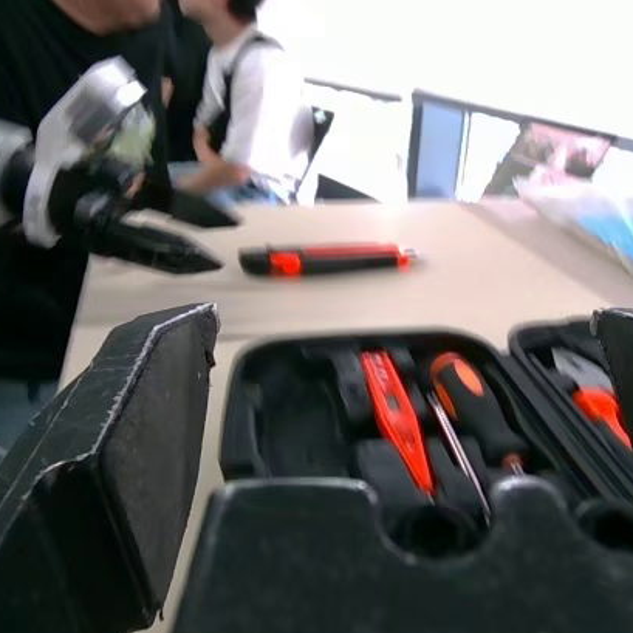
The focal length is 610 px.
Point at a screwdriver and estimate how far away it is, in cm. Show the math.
Position in the image: (472, 406)
Edges: (461, 425), (498, 403)
Span in pixels = √((498 − 461)² + (425 − 403)²) = 43 px
True span ≈ 2.1 cm
Depth = focal length × true span / span in pixels = 610 × 2.1 / 43 = 29.8 cm
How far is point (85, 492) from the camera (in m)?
0.058
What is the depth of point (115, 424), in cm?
6.1
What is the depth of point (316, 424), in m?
0.287
